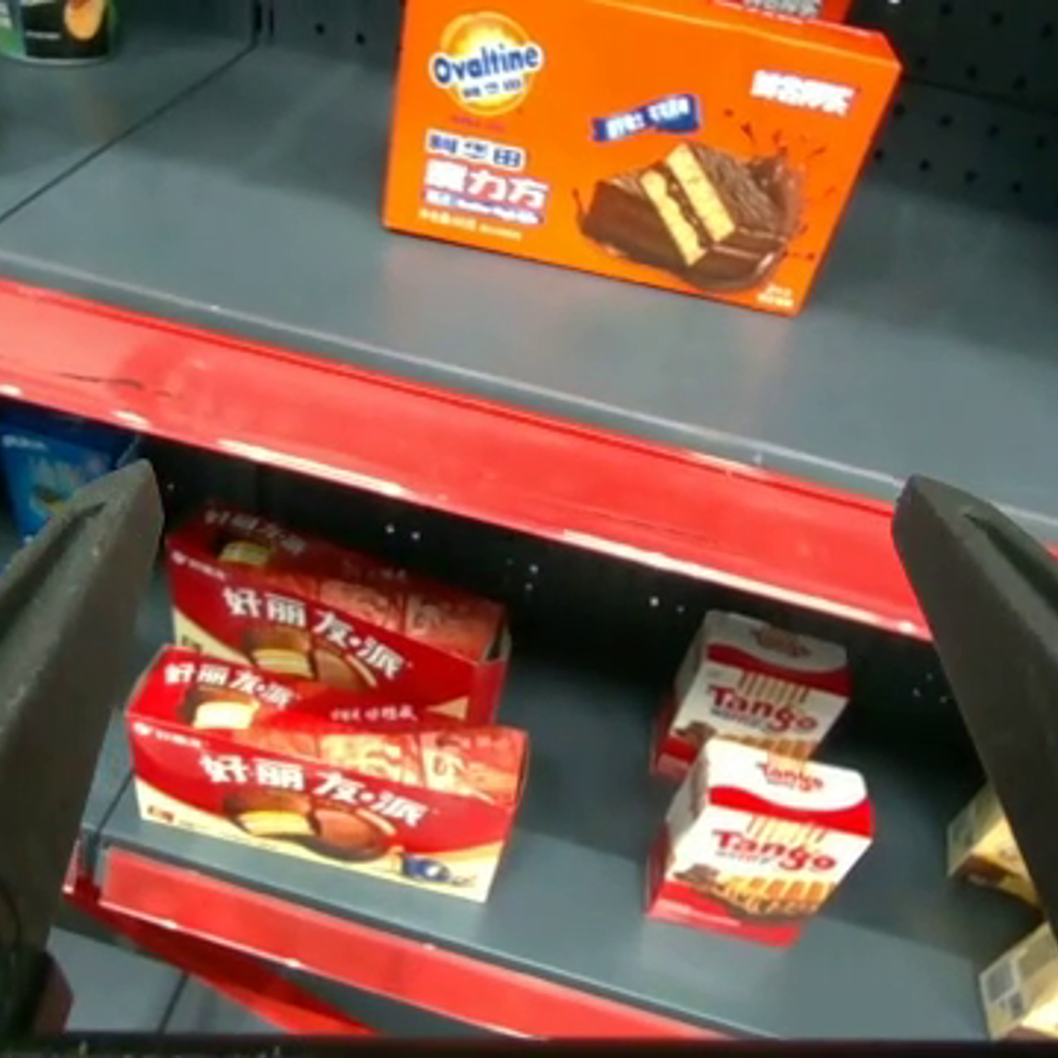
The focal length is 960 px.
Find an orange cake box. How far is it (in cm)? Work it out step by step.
Position in the image: (630, 133)
Opposite edges: (400, 77), (856, 176)
Size in pixels = √((856 − 400)² + (176 − 77)²) = 467 px
Actual size ≈ 17.0 cm
Depth = focal length × actual size / size in pixels = 960 × 17.0 / 467 = 34.9 cm
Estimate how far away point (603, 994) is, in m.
0.593
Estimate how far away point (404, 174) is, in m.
0.372
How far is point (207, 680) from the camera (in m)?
0.571
